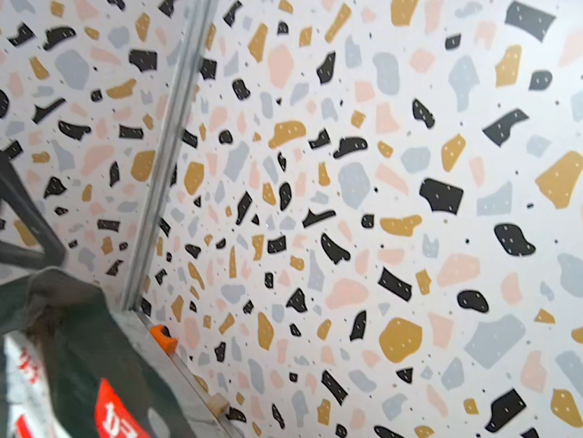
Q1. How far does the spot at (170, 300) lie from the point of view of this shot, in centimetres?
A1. 97.4 cm

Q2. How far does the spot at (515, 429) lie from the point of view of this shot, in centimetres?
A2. 55.7 cm

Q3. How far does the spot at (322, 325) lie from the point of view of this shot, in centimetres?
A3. 73.1 cm

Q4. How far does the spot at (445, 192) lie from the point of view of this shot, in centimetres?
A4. 62.6 cm

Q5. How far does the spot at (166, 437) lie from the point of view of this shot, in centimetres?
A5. 10.2 cm

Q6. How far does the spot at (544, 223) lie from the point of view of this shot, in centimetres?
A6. 55.8 cm

